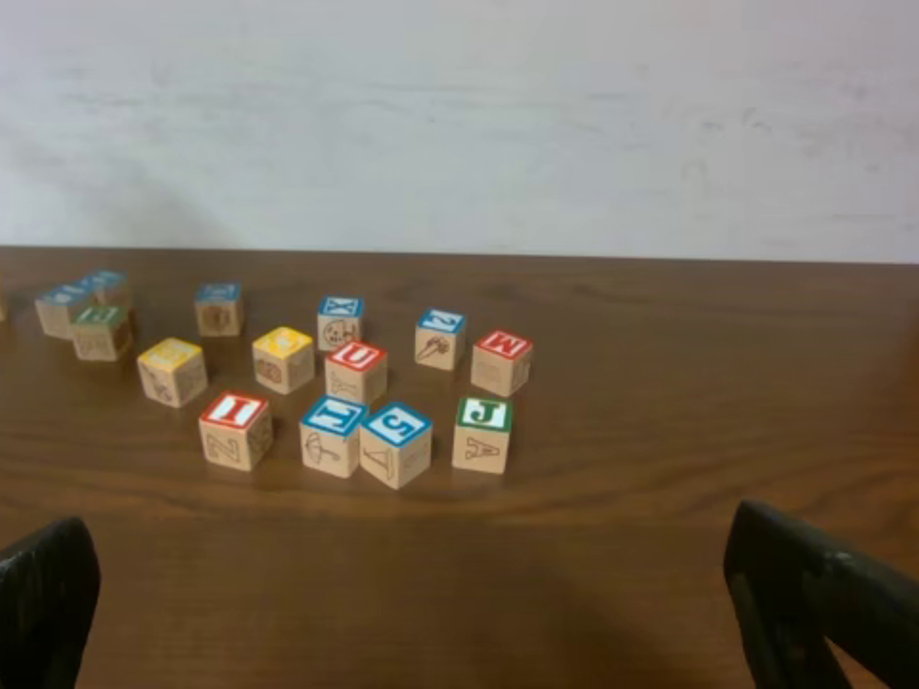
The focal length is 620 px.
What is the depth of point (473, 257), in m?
0.61
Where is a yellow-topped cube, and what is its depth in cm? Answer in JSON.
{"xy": [282, 351], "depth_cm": 39.9}
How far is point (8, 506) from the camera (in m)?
0.32
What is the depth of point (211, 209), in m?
0.60
